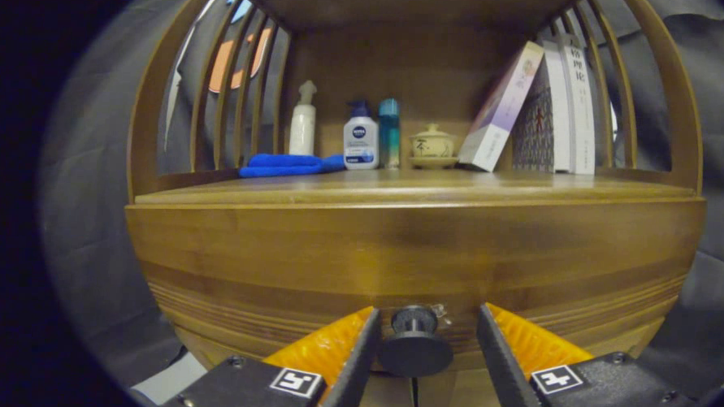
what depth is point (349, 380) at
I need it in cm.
Somewhere near 8 centimeters.
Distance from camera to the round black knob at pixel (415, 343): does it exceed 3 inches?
yes
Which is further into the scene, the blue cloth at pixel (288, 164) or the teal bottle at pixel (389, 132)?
Farther: the teal bottle
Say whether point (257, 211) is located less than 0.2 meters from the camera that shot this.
yes
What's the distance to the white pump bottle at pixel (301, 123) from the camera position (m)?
About 0.44 meters from the camera.
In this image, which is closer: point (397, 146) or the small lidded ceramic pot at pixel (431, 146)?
Going with the small lidded ceramic pot at pixel (431, 146).
